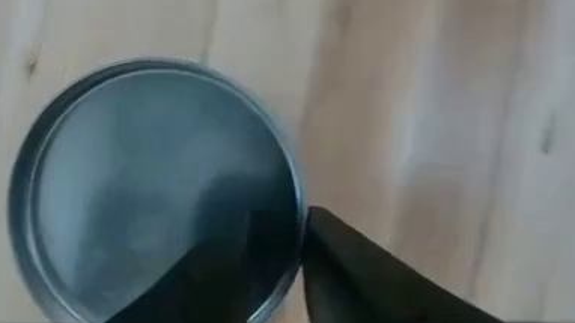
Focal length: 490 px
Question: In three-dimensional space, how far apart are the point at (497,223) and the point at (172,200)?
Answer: 14.6cm

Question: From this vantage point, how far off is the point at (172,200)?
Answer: 9.6cm

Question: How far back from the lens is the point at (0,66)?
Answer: 18.7cm

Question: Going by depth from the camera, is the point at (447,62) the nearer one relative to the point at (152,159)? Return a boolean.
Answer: false

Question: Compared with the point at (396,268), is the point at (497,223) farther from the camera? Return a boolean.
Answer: true

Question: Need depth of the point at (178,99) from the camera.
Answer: 9.7cm

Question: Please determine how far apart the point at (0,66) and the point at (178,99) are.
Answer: 13.4cm

